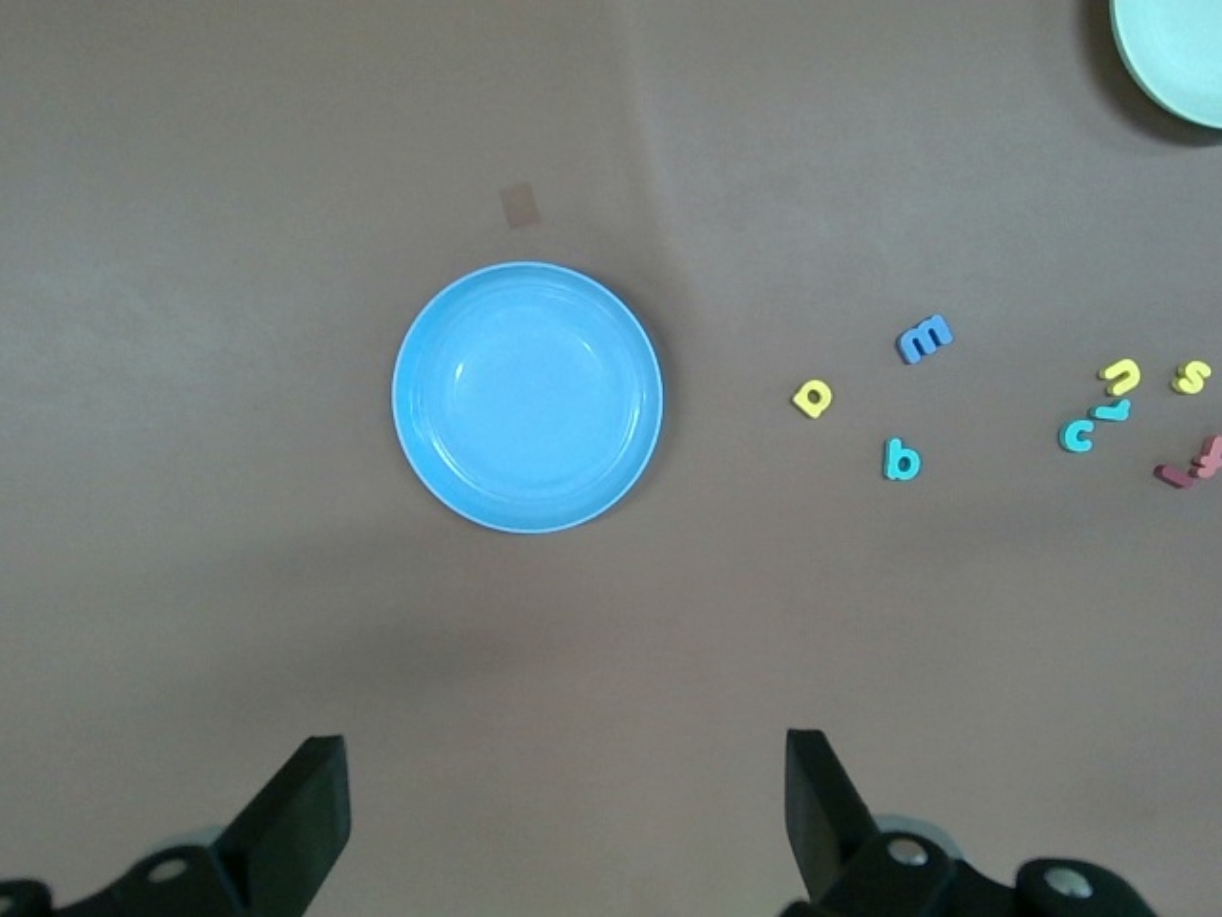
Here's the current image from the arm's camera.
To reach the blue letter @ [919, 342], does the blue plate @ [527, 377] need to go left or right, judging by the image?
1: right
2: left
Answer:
1
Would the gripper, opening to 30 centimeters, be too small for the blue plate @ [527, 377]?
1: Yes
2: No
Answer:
2
